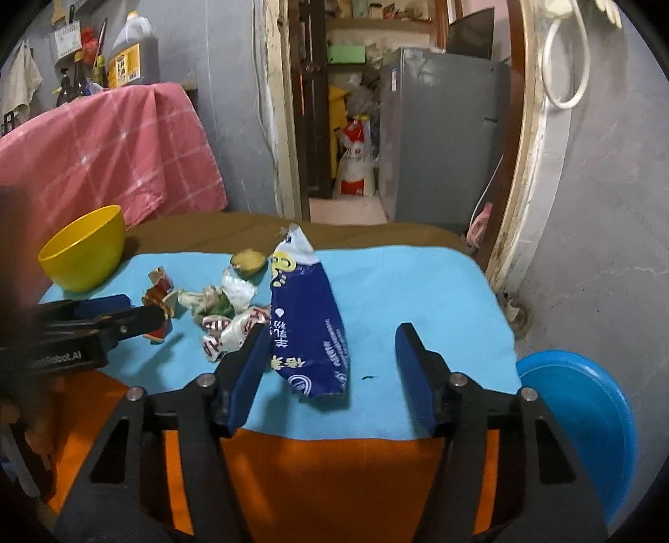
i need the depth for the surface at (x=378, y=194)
I'd estimate 156.6 centimeters.
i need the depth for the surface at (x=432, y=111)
I'd estimate 79.2 centimeters.
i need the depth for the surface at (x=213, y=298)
I'd estimate 16.8 centimeters.
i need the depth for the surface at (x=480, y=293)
I'd estimate 15.1 centimeters.
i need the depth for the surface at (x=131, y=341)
I'd estimate 15.5 centimeters.
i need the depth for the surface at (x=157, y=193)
I'd estimate 41.2 centimeters.
